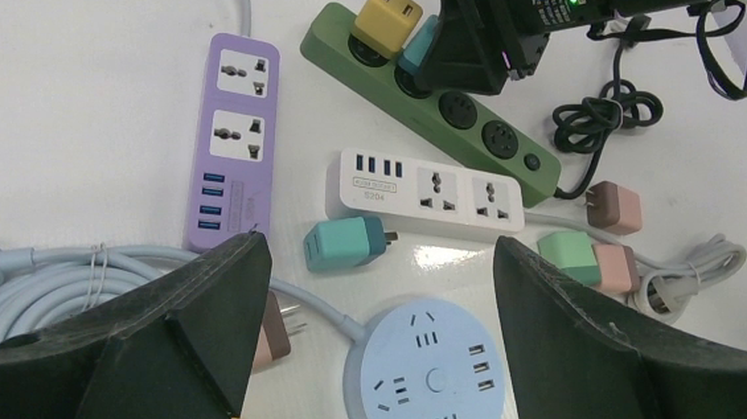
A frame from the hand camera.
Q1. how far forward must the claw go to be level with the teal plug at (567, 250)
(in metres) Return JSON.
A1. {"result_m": 0.151}

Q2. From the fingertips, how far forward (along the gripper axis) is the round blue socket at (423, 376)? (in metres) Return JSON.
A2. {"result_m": 0.034}

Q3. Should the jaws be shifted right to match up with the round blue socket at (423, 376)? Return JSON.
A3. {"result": true}

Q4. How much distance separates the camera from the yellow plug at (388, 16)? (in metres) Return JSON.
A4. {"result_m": 0.378}

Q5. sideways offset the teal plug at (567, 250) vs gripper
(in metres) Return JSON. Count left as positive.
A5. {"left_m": -0.147}

